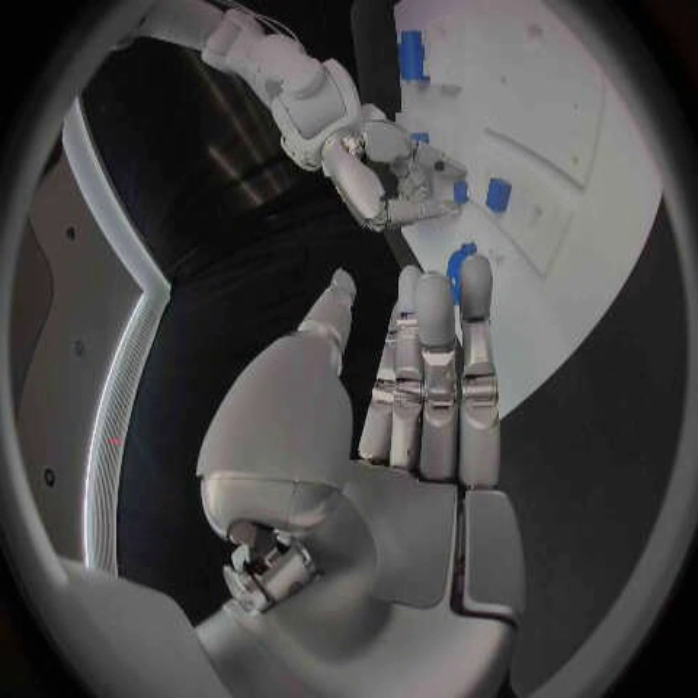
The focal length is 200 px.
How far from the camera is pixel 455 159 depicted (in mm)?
173
